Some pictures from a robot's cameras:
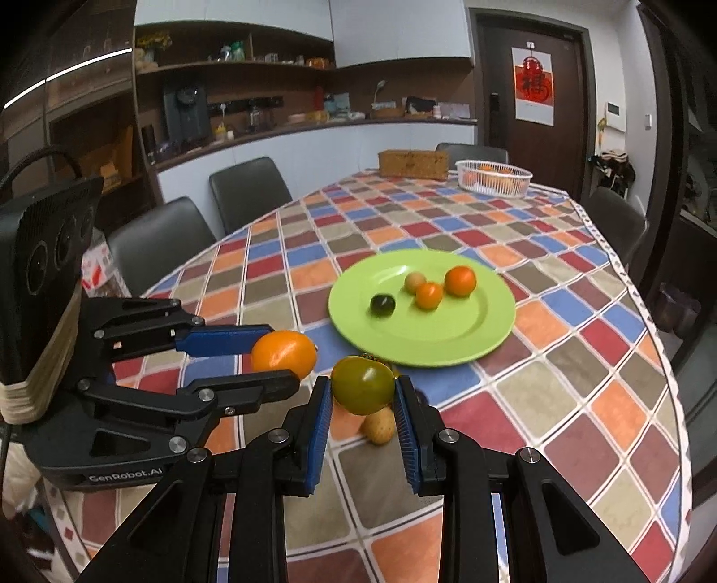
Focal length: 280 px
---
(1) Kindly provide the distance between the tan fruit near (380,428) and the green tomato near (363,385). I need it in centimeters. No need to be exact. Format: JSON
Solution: {"estimate_cm": 10}
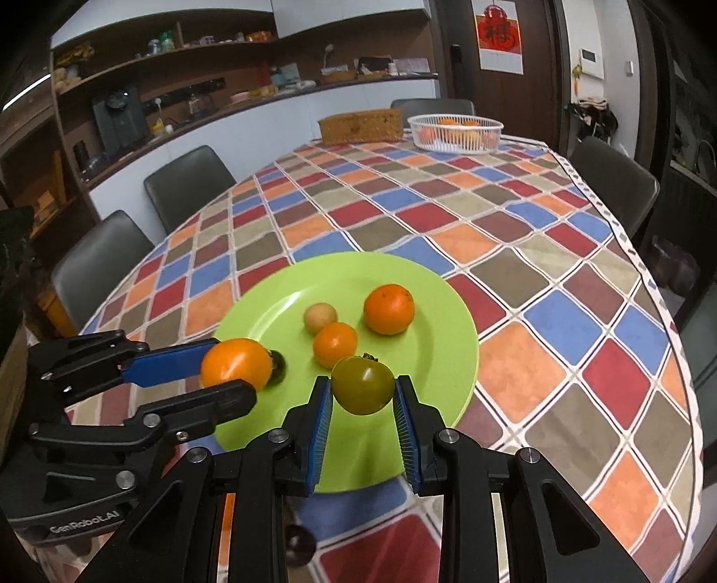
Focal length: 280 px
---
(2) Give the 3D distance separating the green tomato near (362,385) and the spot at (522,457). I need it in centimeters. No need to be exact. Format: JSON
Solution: {"estimate_cm": 7}
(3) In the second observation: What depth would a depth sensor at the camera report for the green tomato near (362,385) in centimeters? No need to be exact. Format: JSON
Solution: {"estimate_cm": 11}
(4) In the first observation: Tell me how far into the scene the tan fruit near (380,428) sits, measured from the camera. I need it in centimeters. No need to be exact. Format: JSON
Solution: {"estimate_cm": 19}
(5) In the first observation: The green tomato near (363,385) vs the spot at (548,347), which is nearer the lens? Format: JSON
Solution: {"estimate": "green tomato near (363,385)"}
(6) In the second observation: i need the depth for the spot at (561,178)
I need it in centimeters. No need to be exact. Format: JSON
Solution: {"estimate_cm": 44}
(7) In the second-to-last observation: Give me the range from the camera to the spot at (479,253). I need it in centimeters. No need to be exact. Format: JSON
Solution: {"estimate_cm": 42}
